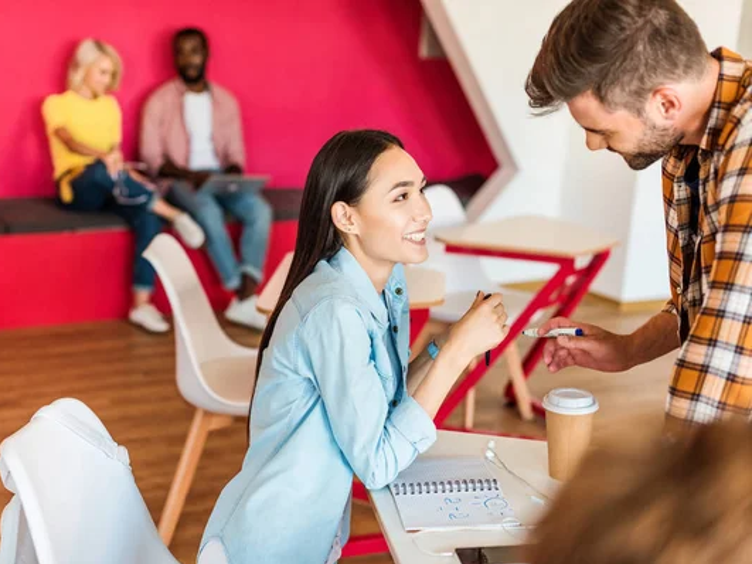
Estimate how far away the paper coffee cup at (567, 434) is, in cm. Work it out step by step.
Edges: (556, 388), (565, 480)
Actual span ≈ 15.0 cm
Span in pixels = √((565 - 556)² + (480 - 388)²) = 92 px
Focal length ≈ 990 px
Distance = focal length × actual span / span in pixels = 990 × 15.0 / 92 = 161.4 cm
